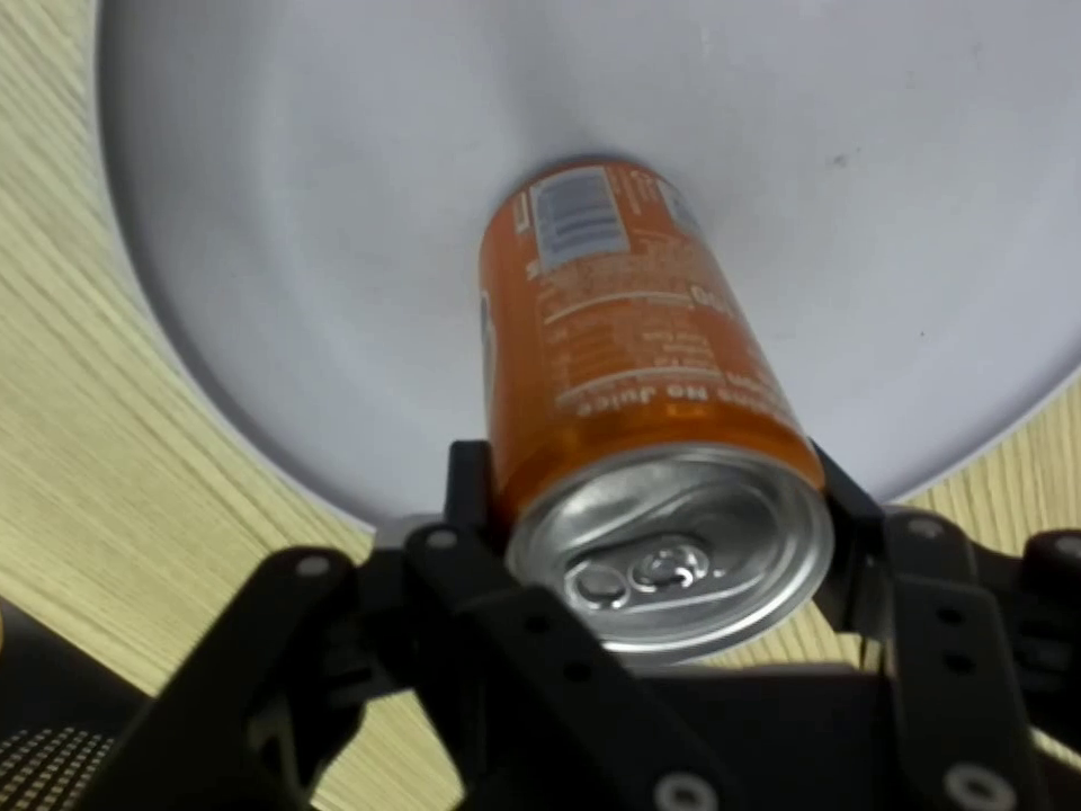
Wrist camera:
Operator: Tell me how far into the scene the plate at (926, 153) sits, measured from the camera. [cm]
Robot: 20.3 cm.
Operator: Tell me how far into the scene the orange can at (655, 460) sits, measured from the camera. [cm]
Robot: 11.9 cm.
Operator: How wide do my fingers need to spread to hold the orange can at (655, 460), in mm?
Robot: 50 mm.
